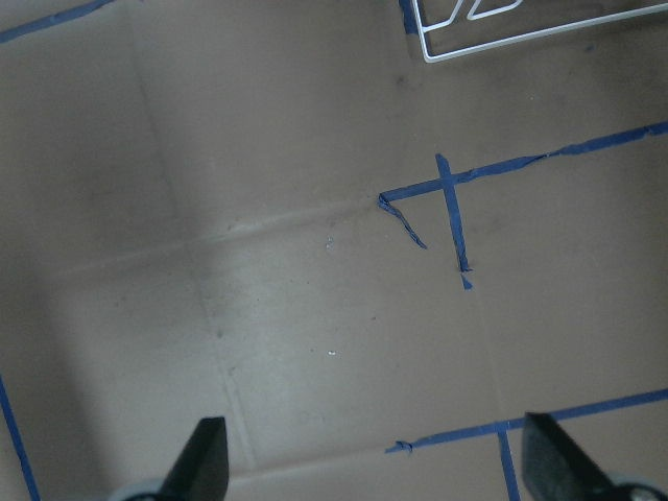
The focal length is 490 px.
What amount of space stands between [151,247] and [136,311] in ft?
0.22

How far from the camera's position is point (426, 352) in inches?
18.20

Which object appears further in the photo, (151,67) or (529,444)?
(151,67)

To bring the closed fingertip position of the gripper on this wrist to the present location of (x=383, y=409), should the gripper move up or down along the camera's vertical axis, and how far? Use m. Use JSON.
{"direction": "down", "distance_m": 0.097}

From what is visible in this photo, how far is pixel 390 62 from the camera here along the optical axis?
0.43 m

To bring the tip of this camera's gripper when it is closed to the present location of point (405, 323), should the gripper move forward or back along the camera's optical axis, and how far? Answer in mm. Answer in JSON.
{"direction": "forward", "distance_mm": 300}

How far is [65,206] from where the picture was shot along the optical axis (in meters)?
0.47

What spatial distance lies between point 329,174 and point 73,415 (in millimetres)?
361

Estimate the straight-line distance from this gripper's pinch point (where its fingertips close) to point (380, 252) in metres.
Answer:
0.30

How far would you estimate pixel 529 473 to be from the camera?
0.460 ft

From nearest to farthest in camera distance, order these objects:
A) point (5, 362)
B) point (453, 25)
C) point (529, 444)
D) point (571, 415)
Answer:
point (529, 444), point (453, 25), point (571, 415), point (5, 362)

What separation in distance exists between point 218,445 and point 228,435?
0.38m

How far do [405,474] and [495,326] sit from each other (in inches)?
6.77

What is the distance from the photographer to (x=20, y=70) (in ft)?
1.51

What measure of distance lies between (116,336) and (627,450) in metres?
0.51

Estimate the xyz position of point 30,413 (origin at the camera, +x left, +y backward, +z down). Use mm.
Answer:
(318, -503, 170)

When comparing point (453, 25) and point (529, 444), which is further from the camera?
point (453, 25)

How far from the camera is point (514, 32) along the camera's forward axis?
1.388 ft

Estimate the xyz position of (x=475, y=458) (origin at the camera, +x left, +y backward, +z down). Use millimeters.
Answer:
(-135, -471, 202)

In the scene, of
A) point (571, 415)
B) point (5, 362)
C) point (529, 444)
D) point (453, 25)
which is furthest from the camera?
point (5, 362)

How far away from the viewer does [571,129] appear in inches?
16.89

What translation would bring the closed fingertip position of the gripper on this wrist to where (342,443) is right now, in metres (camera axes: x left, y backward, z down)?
(0.005, -0.319, 0.133)

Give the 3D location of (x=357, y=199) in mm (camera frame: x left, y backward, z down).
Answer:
(-20, -451, -47)

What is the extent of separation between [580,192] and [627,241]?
0.06m

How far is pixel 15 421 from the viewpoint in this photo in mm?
505

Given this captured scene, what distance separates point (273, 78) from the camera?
1.457 ft

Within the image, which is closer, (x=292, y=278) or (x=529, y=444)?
(x=529, y=444)
